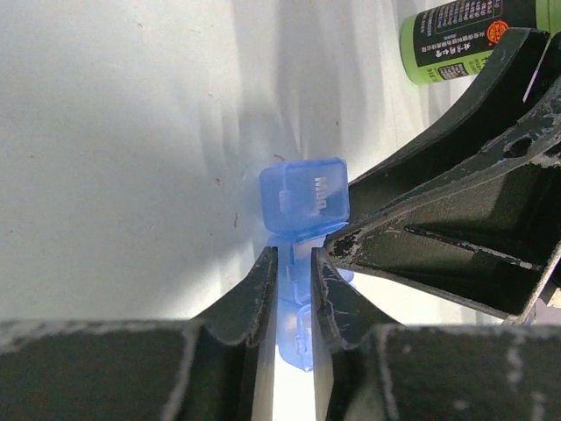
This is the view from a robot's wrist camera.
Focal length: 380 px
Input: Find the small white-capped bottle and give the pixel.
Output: I don't see any small white-capped bottle in this image.
Input: Find the distance between the spot at pixel 102,156 and the camera. Reply in plain English.
Output: Close to 114 millimetres.
Input: Please report the distance between the lens and the green-labelled bottle. Reply in plain English.
Output: It's roughly 226 millimetres from the lens.
Input: If you measured from the camera, would the spot at pixel 301,315 or the spot at pixel 24,153 be closer? Reply in plain English.
Output: That's the spot at pixel 24,153.
